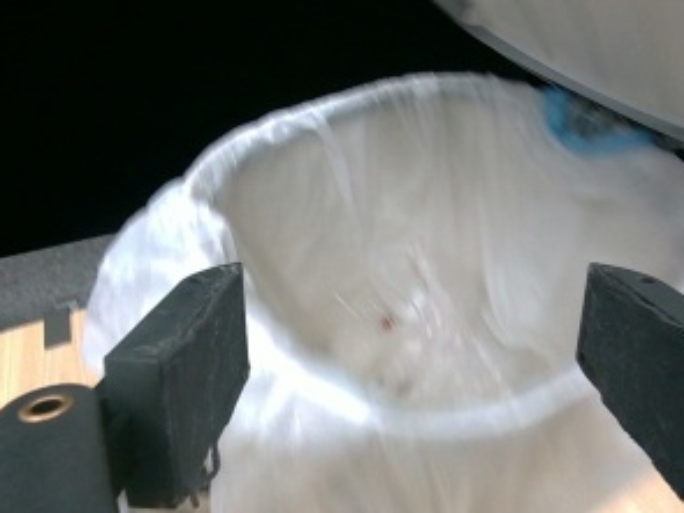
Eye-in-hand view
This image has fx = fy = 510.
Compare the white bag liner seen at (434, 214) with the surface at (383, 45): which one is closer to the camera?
Pretty sure it's the white bag liner seen at (434, 214).
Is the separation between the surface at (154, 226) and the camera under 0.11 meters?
no
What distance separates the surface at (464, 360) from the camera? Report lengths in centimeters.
That's 35.4 centimeters.
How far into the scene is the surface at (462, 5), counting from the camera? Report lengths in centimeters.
The depth is 27.6 centimeters.
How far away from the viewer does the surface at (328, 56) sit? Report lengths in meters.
1.015 meters, roughly.
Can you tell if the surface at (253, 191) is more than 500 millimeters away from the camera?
no
